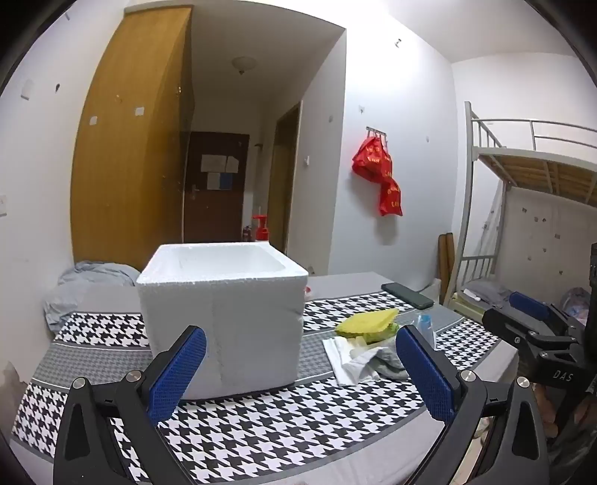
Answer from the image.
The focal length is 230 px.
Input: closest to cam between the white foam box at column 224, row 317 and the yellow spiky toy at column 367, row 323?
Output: the white foam box
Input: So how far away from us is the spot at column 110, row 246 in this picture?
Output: I'd say 109.3 centimeters.
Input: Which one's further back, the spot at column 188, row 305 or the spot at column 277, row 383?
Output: My answer is the spot at column 277, row 383.
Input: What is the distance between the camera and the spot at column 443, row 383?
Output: About 6.2 centimeters from the camera.
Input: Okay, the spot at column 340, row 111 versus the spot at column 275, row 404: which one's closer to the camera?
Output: Closer: the spot at column 275, row 404
